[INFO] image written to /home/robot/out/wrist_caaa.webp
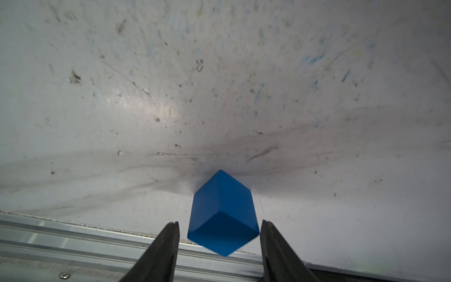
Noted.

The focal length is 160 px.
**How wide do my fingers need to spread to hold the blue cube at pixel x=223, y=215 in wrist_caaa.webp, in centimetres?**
4.5 centimeters.

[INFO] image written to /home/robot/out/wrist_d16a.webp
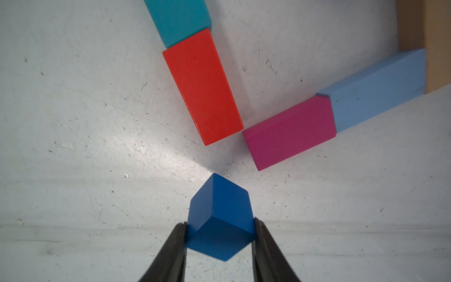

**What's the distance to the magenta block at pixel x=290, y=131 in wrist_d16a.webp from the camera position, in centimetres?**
11.0 centimeters.

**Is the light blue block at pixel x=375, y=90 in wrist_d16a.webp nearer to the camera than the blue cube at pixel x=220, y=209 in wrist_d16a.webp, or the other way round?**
The blue cube.

